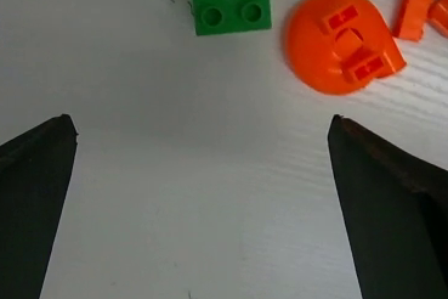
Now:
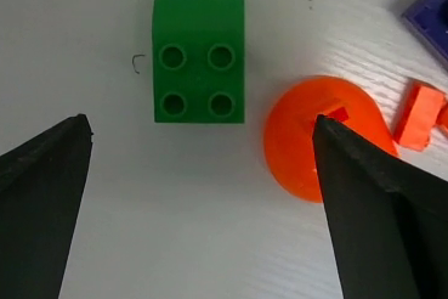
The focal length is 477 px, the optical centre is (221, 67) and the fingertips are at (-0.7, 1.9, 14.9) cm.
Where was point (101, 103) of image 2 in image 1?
[146, 28]
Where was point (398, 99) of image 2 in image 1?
out of view
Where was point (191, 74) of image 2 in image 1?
out of view
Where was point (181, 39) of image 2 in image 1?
out of view
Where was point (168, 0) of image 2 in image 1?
out of view
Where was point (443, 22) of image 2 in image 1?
out of view
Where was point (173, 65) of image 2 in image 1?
out of view
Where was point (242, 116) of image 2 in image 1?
[269, 20]
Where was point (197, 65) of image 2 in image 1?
out of view
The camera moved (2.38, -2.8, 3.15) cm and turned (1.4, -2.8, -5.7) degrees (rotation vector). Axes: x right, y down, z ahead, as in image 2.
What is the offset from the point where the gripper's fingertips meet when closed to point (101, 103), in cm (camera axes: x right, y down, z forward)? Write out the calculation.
In image 1: (146, 28)
Lens distortion: small
Without the rotation = (146, 28) rotated by (-1.4, 2.8, 5.7) degrees = (173, 34)
Shift in x = 173 - 101 = 72 px
Pixels from centre = 173 - 221 = -48 px
Depth = (focal length · move right - pixels from centre · move ahead) / shift = (477 · 2.38 - (-48) · 3.15) / 72 = (1135.26 - (-151.2)) / 72 = 1286.46 / 72 = 17.9 cm
Right of the camera = (x - centre x) · depth / focal length = (101 - 221) · 17.9 / 477 = -4.5 cm
Down from the camera = (y - centre y) · depth / focal length = (103 - 67) · 17.9 / 477 = 1.4 cm
From the fingertips = (right, down, depth) - fingertips = (-4.5, 1.4, 17.9) - (-0.7, 1.9, 14.9) = (-3.8, -0.5, 3.0) cm
Between the fingers? no
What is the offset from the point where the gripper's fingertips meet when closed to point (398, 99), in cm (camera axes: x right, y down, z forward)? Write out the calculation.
In image 1: out of view, so can't triangulate
Estimated depth ≈ 17.9 cm
Right of the camera = (x - centre x) · depth / focal length = (398 - 221) · 17.9 / 477 = 6.6 cm
Down from the camera = (y - centre y) · depth / focal length = (99 - 67) · 17.9 / 477 = 1.2 cm
From the fingertips = (right, down, depth) - fingertips = (6.6, 1.2, 17.9) - (-0.7, 1.9, 14.9) = (7.3, -0.7, 3.0) cm
Between the fingers? no
